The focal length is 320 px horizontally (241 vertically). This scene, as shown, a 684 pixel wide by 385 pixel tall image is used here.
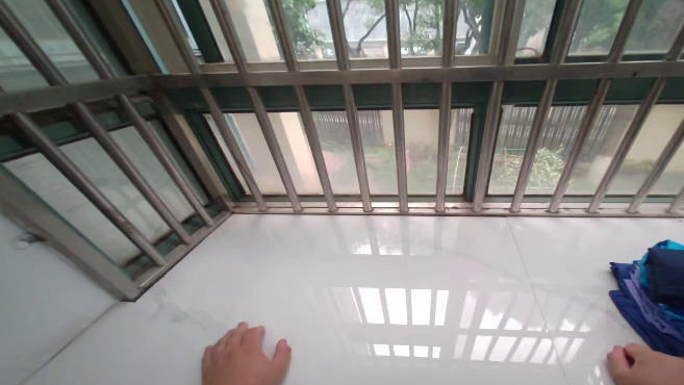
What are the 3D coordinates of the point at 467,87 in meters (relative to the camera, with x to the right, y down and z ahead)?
(0.272, -0.292, 0.721)

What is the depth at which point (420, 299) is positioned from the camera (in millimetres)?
1177

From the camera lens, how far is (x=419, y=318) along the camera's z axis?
1257mm

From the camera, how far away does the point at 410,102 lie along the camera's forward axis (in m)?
0.756

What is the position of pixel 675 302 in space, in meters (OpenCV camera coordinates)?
(0.486, 0.204, 0.358)

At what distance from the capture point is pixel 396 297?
3.980 feet

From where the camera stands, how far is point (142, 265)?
0.797 meters

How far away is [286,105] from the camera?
2.736 ft

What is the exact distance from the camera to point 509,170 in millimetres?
4245

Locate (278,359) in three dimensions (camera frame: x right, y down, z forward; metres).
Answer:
(-0.101, 0.339, 0.469)

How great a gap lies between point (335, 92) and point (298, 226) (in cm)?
47.3

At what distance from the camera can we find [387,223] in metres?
0.926

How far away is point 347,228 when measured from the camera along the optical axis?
0.966 m

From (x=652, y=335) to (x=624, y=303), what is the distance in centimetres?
8.6
